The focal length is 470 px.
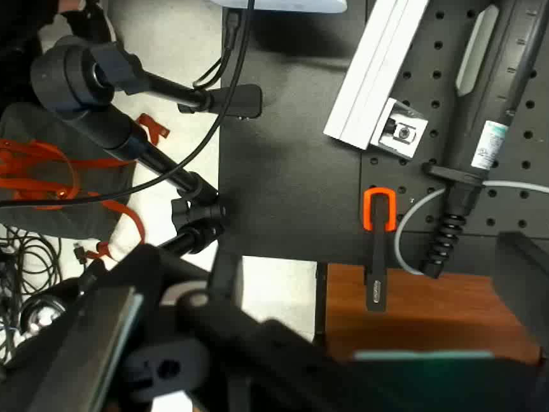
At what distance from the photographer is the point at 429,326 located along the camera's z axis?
1.012 m

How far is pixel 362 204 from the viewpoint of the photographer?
16.99 inches

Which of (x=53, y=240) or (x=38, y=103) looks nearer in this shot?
(x=38, y=103)

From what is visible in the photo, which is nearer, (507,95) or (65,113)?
(65,113)

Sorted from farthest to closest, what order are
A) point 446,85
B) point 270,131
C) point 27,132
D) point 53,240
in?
point 53,240 > point 27,132 > point 270,131 > point 446,85

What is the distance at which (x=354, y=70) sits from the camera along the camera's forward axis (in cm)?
38.4

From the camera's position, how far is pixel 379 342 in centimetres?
105.0

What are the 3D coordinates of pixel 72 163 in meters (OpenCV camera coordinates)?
(-0.484, -0.103, 1.135)

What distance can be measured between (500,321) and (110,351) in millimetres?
1040

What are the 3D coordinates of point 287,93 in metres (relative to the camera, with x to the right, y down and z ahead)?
(0.012, -0.108, 0.448)

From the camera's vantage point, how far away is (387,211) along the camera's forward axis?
1.359ft

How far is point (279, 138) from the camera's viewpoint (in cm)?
45.4

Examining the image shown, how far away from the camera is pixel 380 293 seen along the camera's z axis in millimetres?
402

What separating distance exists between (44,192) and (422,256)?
0.969 meters

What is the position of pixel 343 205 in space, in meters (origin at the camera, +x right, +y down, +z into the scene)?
(0.065, -0.001, 0.442)

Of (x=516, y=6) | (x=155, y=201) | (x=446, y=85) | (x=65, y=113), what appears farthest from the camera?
(x=155, y=201)

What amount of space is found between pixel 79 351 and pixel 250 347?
0.036m

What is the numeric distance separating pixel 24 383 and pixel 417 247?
13.27 inches

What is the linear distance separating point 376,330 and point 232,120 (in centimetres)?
74.1

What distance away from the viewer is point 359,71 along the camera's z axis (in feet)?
1.255

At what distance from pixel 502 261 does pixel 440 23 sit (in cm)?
31.2

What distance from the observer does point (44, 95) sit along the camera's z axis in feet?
0.802

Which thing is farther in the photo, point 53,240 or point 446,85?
point 53,240
